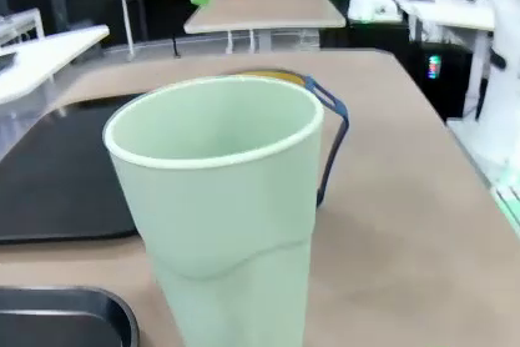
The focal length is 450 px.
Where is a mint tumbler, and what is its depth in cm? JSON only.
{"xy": [220, 234], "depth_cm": 15.8}
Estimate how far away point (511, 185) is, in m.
0.684
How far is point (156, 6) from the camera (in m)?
3.754
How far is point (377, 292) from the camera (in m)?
0.313
